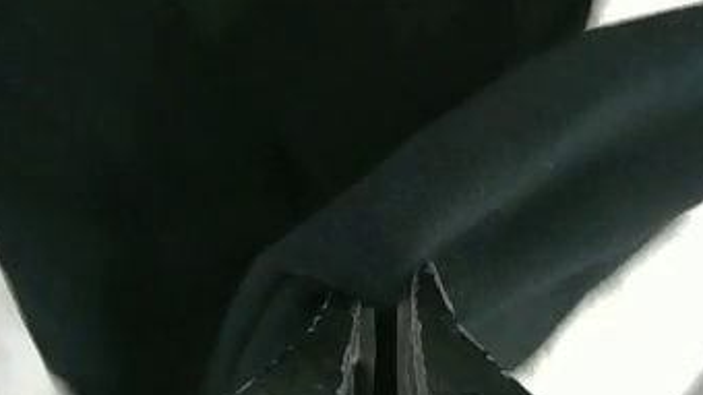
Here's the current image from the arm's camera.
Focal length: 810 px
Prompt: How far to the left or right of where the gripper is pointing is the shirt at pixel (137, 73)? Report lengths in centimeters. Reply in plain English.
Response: Compared with the fingertips, the shirt at pixel (137, 73) sits off to the side by 6.2 cm to the left.

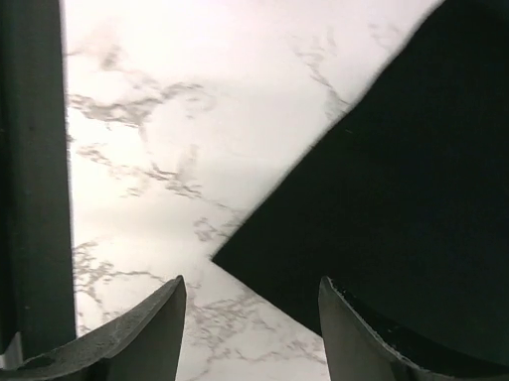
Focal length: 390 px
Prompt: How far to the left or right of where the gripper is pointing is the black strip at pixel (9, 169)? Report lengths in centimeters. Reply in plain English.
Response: Compared with the fingertips, the black strip at pixel (9, 169) sits off to the side by 10.4 cm to the left.

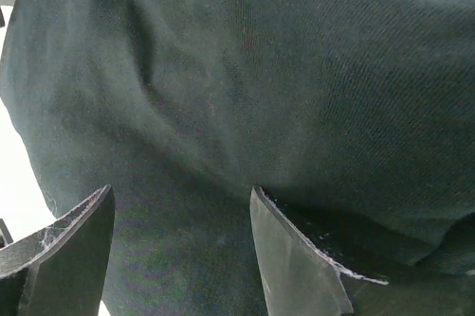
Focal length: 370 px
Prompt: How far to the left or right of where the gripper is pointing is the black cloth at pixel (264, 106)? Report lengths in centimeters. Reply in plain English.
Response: Compared with the fingertips, the black cloth at pixel (264, 106) sits off to the side by 2.8 cm to the right.

